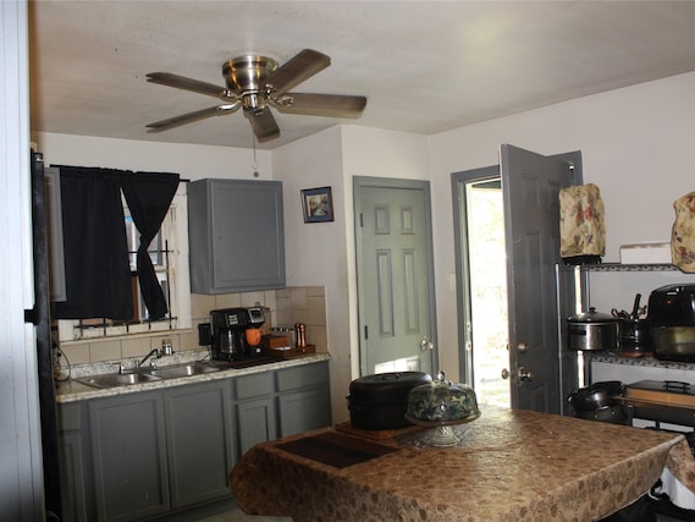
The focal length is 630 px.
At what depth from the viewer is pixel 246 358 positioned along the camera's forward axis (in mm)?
4658

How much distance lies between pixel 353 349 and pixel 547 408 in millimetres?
1398

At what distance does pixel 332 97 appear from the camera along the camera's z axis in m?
2.92

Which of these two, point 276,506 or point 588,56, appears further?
point 588,56

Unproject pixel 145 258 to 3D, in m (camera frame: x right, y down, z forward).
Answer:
(-1.45, -0.02, 4.50)

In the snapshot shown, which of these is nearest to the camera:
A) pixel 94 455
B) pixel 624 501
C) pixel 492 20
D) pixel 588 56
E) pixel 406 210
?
pixel 624 501

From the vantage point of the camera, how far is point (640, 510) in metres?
2.54

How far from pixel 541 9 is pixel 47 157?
328cm

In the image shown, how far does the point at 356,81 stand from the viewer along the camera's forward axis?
338cm

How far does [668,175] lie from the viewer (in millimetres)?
3617

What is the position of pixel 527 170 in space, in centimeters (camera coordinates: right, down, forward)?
(102, -51, 356)

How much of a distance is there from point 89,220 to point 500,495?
341 centimetres

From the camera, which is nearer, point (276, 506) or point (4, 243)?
point (4, 243)

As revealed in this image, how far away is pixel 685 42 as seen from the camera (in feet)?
9.79

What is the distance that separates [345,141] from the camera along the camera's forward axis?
4453 mm

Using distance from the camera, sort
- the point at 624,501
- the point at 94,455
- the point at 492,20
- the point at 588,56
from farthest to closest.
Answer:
the point at 94,455, the point at 588,56, the point at 492,20, the point at 624,501

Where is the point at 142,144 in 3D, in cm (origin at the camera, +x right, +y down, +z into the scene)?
(-152, -86, 462)

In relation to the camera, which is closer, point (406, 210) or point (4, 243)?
point (4, 243)

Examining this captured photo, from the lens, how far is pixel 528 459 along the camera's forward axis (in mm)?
2166

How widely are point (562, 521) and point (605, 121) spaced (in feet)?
8.93

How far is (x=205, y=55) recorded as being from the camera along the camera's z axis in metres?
2.86

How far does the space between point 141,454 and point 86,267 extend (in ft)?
4.28

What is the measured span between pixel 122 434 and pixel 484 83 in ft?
9.81
